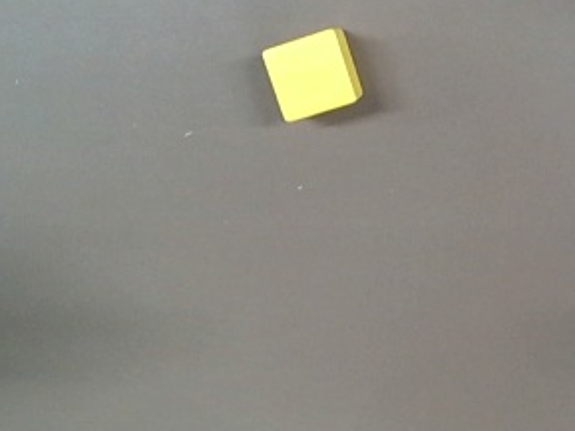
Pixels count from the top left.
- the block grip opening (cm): 5.6
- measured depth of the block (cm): 49.8
